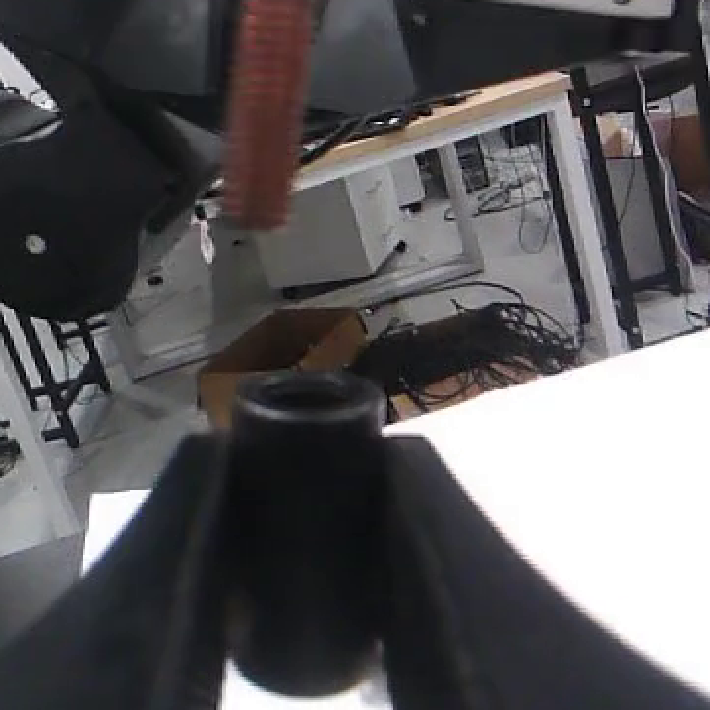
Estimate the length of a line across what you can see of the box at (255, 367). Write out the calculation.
True size ≈ 42.1 cm
Edge pixels: (199, 396), (359, 314)
Apparent size = sqrt((359 - 199)^2 + (396 - 314)^2) = 180 px
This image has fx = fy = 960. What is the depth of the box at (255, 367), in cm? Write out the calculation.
Depth = focal length * true size / apparent size = 960 * 42.1 / 180 = 224.5 cm
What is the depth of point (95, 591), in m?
0.082
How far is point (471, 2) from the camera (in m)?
0.184
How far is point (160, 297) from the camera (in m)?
3.743
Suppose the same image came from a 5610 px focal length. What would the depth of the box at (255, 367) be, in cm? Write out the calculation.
Depth = focal length * true size / apparent size = 5610 * 42.1 / 180 = 1312.1 cm
